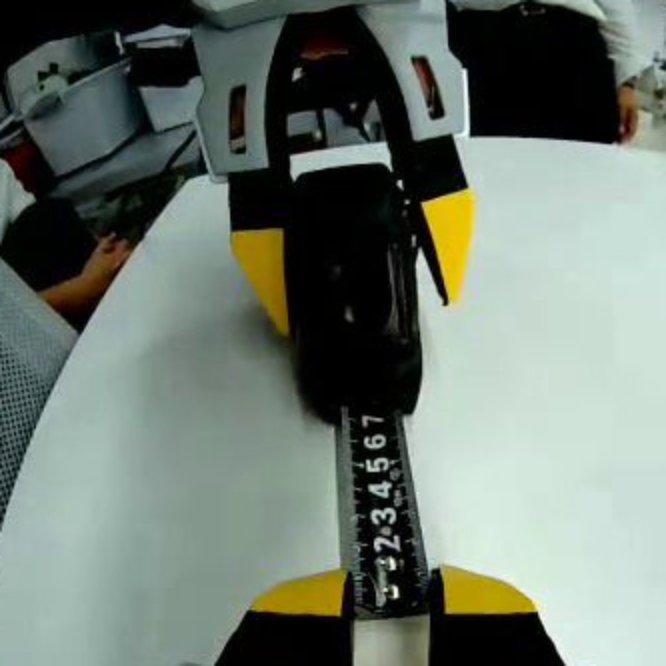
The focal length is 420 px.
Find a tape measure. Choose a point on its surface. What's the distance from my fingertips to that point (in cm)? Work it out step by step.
Where the fingertips would meet: pixel (406, 554), depth ≈ 12.5 cm
Tape measure: pixel (385, 561), depth ≈ 12.0 cm
Ahead = object depth - fingertip depth = 12.0 - 12.5 = -0.5 cm
Right of the fingertips ≈ -0.7 cm
Down from the fingertips ≈ 0.0 cm
Distance = sqrt(ahead^2 + right^2 + down^2) = sqrt((-0.5)^2 + (-0.7)^2 + 0.0^2) = 0.9 cm
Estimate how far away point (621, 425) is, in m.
0.17
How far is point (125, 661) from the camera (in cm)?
10.7
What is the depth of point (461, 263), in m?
0.17
